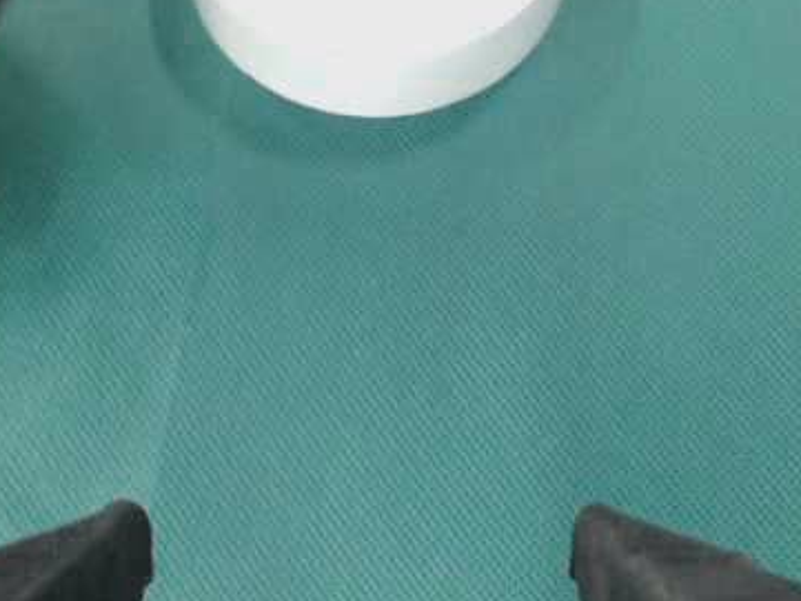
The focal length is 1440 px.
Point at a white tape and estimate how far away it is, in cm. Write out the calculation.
Position in the image: (373, 16)
Endpoints: (207, 27), (546, 27)
Apparent size = 546 − 207 = 339 px
Physical size ≈ 6.5 cm
Distance = focal length × physical size ÷ apparent size = 1440 × 6.5 ÷ 339 = 27.6 cm
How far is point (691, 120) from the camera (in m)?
0.275
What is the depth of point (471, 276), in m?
0.267
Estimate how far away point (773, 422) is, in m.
0.257
